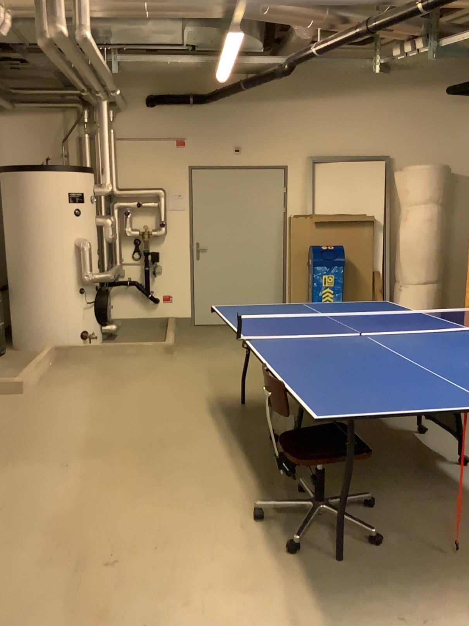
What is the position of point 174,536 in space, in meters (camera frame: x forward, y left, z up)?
(2.93, 0.28, -1.06)

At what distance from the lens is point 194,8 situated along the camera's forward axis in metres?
4.62

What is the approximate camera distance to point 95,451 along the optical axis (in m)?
3.90

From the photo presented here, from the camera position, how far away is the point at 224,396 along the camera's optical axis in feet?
16.2

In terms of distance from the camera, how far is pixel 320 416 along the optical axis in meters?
2.47

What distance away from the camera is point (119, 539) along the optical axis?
290cm

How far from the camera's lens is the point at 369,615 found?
237 centimetres

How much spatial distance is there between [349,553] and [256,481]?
84 centimetres

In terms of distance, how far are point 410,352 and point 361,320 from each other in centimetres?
55

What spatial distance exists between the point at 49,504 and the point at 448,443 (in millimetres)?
2419

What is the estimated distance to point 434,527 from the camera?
300cm

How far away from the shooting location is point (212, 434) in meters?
4.18

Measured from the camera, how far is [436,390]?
270cm

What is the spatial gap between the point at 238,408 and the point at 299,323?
3.88 feet

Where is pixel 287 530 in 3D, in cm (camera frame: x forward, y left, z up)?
(299, -26, -105)

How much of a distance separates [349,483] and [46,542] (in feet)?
5.38

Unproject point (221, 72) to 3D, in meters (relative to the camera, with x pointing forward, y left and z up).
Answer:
(4.95, 0.11, 1.91)
